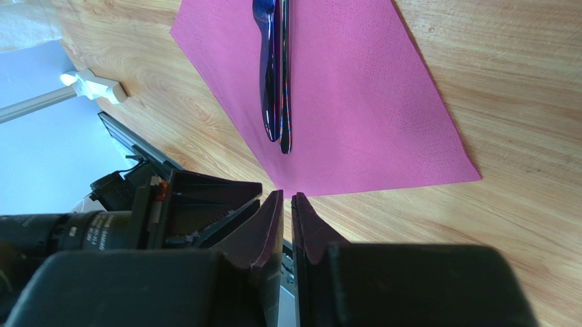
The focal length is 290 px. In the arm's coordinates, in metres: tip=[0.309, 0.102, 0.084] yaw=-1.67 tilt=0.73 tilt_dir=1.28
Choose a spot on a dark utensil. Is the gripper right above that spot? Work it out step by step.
Dark utensil: pixel (267, 25)
Spot straight below the gripper: (360, 130)
Error right in the image ≈ -0.073 m
Error up in the image ≈ 0.052 m
Image right, in the arm's axes = (cos(yaw), sin(yaw)) = (cos(-1.67), sin(-1.67)) = (-0.099, -0.995)
Image up, in the arm's axes = (-sin(yaw), cos(yaw)) = (0.995, -0.099)
Move = error right · image right + error up · image up = -0.073 · (-0.099, -0.995) + 0.052 · (0.995, -0.099) = (0.059, 0.067) m
New position = tip + move = (0.309, 0.102) + (0.059, 0.067) = (0.368, 0.169) m
Distance to move = √(0.059² + 0.067²) = 0.089 m
Lined up (within 0.02 m)? 0.089 ≥ 0.02, so no
